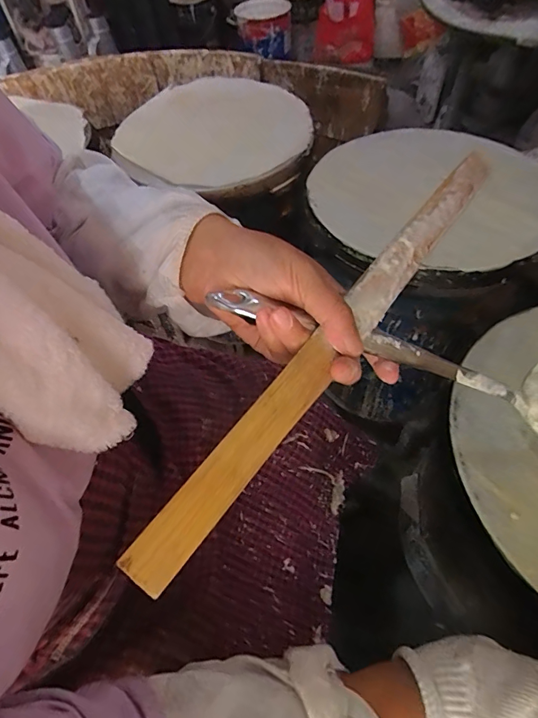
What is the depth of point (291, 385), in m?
0.278
